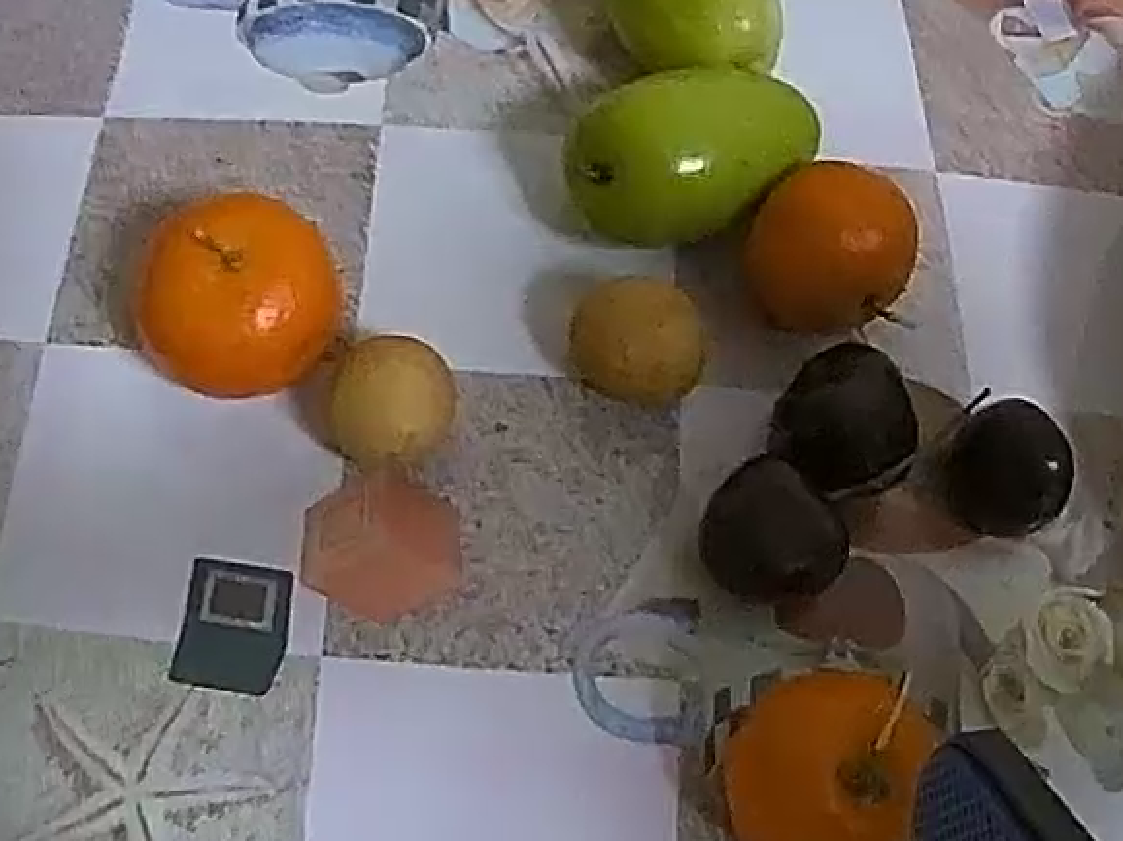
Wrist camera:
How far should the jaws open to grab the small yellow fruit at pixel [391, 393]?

24 mm.

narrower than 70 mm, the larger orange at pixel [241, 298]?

Yes.

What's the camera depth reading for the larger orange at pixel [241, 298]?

219 mm.

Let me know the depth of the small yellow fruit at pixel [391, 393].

220 mm.

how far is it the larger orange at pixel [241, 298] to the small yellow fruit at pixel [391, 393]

33 mm.

